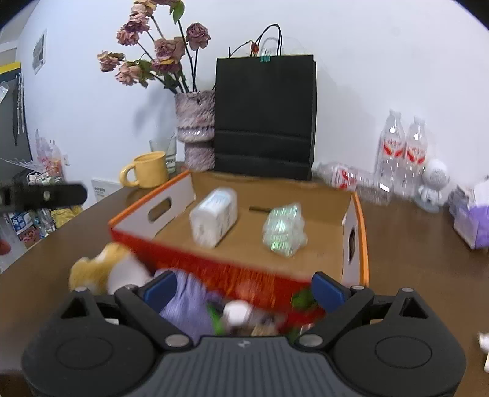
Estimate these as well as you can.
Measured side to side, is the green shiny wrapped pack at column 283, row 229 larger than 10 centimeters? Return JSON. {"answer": false}
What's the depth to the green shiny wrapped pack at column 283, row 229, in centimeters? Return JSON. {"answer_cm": 30.8}
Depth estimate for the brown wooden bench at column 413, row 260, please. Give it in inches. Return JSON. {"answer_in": 12.0}
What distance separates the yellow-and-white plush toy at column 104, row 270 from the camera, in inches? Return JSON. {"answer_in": 9.1}
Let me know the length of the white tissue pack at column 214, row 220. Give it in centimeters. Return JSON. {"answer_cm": 10.5}
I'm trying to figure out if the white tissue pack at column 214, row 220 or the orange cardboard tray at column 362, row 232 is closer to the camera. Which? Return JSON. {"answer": "orange cardboard tray"}
